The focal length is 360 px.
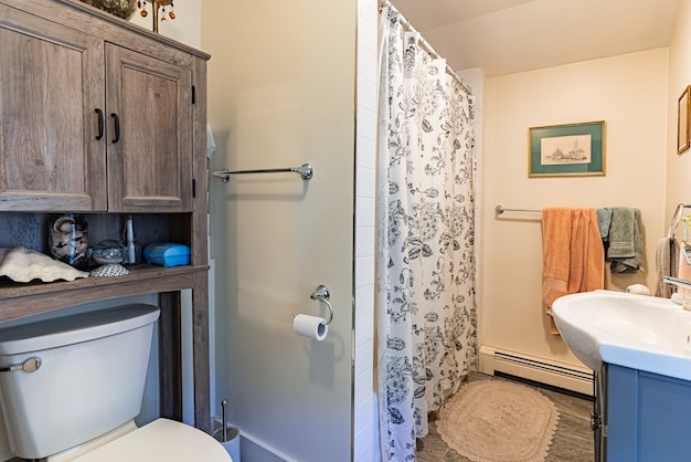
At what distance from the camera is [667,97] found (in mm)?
2157

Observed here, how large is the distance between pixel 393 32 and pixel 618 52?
1729 mm

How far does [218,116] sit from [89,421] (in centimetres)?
139

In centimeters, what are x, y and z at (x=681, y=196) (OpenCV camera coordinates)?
(163, -17, 172)

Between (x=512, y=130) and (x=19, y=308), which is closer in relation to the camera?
(x=19, y=308)

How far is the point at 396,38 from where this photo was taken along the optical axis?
1558mm

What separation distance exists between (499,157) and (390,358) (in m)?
1.90

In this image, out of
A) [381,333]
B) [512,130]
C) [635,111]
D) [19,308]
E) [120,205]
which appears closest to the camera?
[19,308]

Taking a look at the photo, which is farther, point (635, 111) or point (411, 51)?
point (635, 111)

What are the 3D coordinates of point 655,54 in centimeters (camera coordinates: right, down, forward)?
(191, -109, 220)

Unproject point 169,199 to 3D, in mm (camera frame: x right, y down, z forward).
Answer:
(-665, -119, 1354)

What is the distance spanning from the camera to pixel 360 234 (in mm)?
1387

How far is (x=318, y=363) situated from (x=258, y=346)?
37 centimetres

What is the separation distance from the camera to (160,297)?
165 cm

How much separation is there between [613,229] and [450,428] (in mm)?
1612

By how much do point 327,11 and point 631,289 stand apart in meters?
1.79

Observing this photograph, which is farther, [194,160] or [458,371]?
[458,371]

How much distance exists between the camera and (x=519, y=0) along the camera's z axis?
2.03 meters

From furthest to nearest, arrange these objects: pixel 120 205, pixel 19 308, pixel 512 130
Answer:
pixel 512 130 → pixel 120 205 → pixel 19 308

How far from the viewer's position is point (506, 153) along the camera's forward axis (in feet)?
8.90

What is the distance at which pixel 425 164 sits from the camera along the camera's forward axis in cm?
181

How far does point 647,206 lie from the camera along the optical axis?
225cm

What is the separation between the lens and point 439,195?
1.91 m
